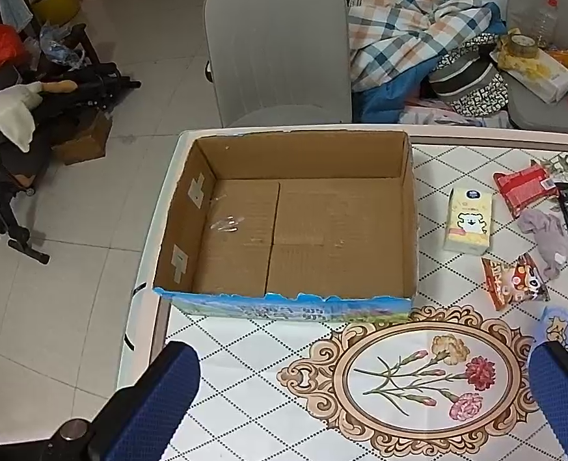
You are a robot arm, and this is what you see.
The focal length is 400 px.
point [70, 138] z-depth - 69.8 inches
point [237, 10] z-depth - 35.6 inches
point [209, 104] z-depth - 72.6 inches
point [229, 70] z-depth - 40.7 inches
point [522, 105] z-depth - 39.4 inches
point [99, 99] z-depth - 72.5 inches
